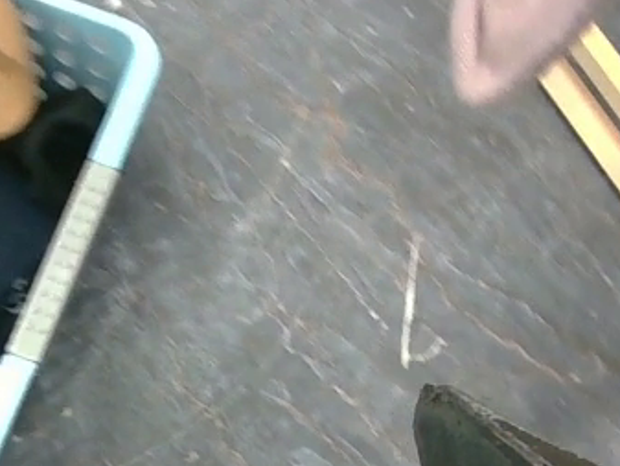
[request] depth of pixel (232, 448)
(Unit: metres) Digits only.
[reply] 0.34
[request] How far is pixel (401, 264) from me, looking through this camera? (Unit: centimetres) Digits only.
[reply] 40
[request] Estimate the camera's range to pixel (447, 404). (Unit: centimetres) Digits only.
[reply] 14
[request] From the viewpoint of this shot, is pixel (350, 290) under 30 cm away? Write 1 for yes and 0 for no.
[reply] 0
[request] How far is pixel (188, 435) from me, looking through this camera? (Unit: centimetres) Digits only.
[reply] 34
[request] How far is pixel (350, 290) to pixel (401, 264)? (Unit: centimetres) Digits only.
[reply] 3
